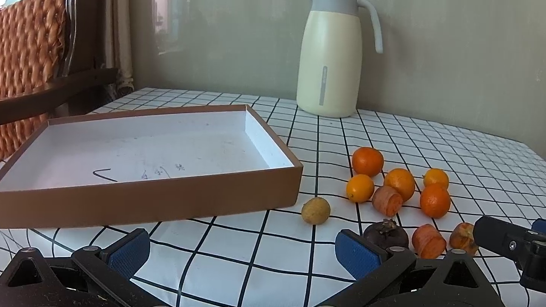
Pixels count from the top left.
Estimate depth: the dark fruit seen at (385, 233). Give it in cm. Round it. Maybe 21 cm.
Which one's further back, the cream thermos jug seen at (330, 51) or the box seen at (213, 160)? It's the cream thermos jug.
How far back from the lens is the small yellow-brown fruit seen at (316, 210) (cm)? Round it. The camera is 25 cm from the small yellow-brown fruit seen at (316, 210).
